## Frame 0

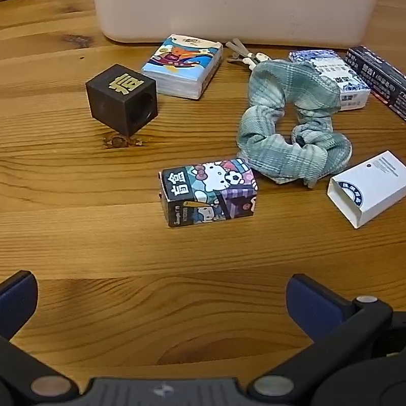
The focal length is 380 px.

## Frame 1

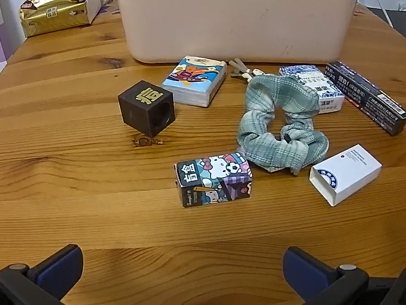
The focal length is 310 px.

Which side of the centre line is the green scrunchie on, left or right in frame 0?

Right

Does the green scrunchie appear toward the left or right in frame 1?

Right

